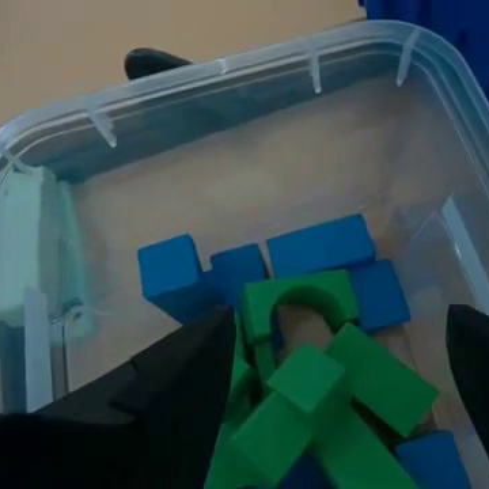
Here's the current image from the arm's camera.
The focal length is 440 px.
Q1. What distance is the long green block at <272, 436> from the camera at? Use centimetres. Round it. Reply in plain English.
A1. Looking through the camera, the long green block at <272, 436> is about 20 centimetres away.

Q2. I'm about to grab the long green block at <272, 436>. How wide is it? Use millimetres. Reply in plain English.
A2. The long green block at <272, 436> is approximately 31 millimetres in width.

